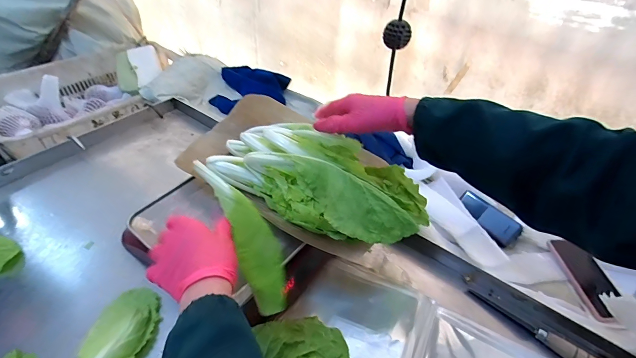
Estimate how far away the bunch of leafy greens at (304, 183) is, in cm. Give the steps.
Endpoints: (226, 143), (427, 224)
True size ≈ 34.0 cm
Size in pixels = √((427 - 226)² + (224 - 143)²) = 217 px
Focal length ≈ 330 px
Depth = focal length · true size / size in pixels = 330 · 34.0 / 217 = 51.7 cm
